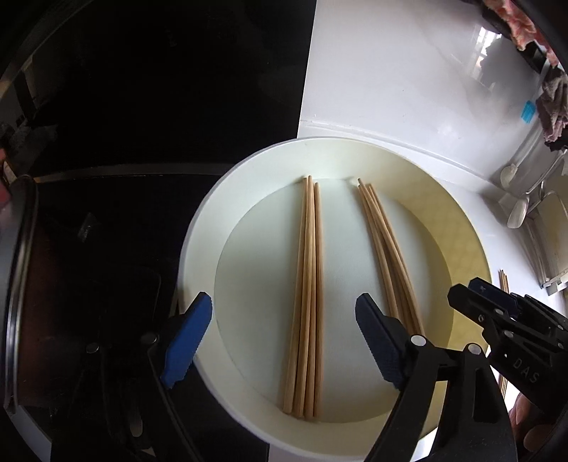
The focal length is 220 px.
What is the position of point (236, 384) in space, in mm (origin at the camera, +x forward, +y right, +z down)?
(125, -33, 103)

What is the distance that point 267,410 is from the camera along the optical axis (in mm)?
119

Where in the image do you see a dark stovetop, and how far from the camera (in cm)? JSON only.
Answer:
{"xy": [142, 107], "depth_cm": 18.8}

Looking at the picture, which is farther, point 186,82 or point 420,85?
point 420,85

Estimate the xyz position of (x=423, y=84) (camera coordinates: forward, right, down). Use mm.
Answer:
(203, 198, -216)

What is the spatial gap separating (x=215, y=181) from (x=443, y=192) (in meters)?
0.29

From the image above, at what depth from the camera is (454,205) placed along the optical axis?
0.19 metres

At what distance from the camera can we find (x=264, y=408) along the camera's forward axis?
121 millimetres

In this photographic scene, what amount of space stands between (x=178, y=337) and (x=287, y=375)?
111 millimetres

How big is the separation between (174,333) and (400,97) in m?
0.36

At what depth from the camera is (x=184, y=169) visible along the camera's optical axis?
0.902 ft

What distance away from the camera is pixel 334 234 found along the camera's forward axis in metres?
0.22

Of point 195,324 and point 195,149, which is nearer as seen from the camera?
point 195,324

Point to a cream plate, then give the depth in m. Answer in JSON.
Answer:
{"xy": [199, 249], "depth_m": 0.153}

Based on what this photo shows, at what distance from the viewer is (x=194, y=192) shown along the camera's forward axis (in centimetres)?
26.3

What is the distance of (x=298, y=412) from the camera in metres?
0.13

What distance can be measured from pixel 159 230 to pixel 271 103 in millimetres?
191

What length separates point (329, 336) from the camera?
16.7 centimetres
